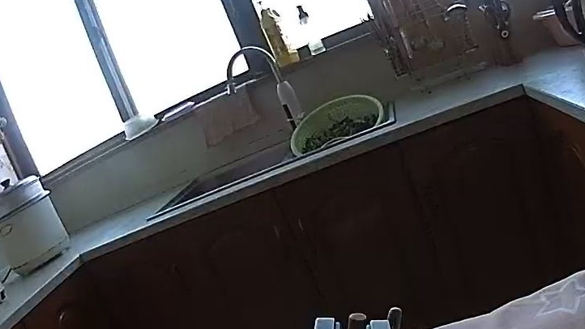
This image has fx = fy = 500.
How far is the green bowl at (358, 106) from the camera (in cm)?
162.9
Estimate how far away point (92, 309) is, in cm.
141.3
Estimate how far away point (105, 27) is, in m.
1.939
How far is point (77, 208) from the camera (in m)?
2.035
